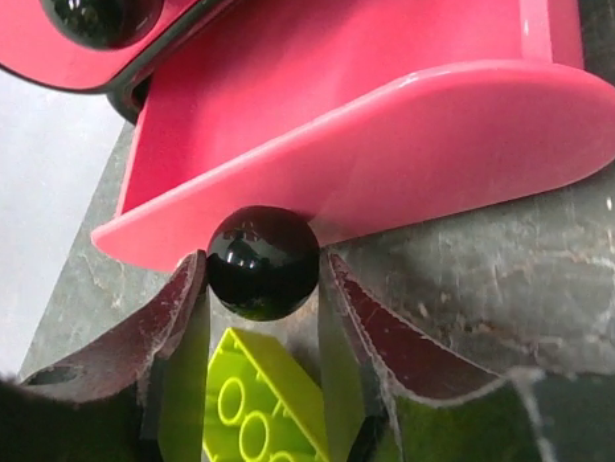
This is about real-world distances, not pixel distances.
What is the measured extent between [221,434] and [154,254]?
0.069 meters

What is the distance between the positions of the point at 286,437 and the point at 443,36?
11.7 centimetres

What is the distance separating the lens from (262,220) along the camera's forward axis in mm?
145

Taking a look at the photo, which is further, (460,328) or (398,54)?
(398,54)

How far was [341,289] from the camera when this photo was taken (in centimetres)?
11.5

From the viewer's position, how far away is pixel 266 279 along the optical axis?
142mm

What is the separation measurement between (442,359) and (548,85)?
4.7 centimetres

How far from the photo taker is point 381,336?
92mm

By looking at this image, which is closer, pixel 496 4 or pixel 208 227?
pixel 496 4

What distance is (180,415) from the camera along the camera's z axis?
0.271 feet

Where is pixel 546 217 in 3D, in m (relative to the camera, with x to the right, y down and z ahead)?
(0.054, -0.003, 0.133)

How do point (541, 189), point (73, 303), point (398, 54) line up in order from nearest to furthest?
point (541, 189) < point (398, 54) < point (73, 303)

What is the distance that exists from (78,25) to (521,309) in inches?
4.76

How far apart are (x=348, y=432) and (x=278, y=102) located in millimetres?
146

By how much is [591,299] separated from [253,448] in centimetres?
9.2

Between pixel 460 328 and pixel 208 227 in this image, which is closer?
pixel 460 328

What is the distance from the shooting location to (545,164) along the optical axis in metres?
0.117

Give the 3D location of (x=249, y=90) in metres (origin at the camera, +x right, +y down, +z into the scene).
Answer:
(-0.023, -0.055, 0.222)

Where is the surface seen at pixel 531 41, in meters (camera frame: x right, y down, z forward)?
(0.037, -0.031, 0.095)

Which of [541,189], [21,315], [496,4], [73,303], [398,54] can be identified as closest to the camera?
[541,189]

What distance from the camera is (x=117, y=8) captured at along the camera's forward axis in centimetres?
12.8

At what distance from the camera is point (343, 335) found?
94mm

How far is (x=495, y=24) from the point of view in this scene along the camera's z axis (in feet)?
0.483
